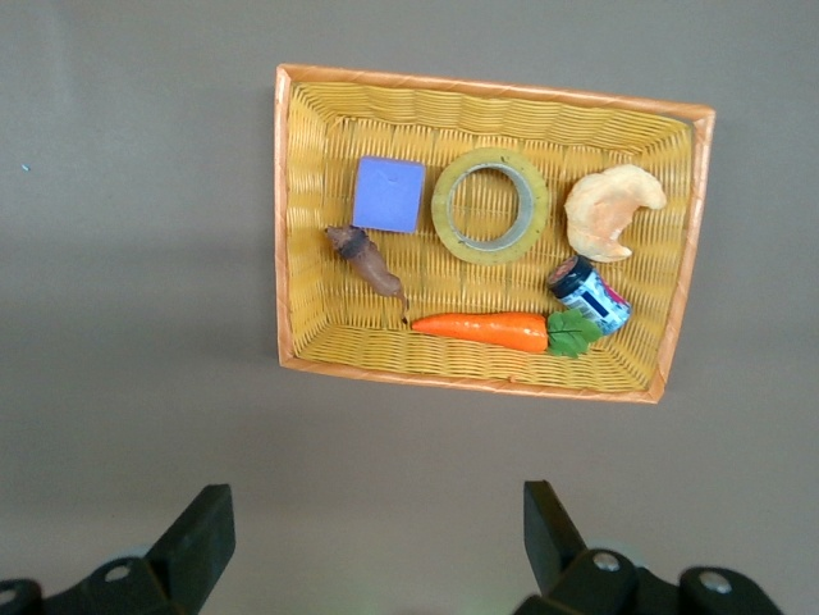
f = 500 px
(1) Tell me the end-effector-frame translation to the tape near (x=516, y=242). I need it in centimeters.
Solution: right 11.4 cm, up 8.7 cm, forward 32.3 cm
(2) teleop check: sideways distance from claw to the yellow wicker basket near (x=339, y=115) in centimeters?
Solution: left 5.7 cm
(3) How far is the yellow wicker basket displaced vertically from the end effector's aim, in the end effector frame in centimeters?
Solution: up 21.1 cm
